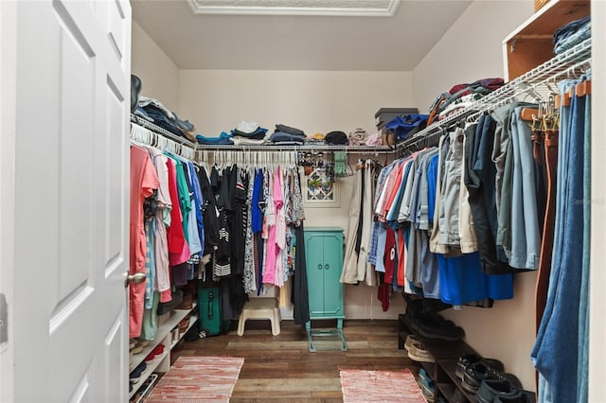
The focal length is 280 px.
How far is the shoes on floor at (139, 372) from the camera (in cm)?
169.8
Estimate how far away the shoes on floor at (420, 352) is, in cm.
198.4
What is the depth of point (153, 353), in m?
1.976
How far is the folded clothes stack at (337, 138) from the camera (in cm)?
272.5
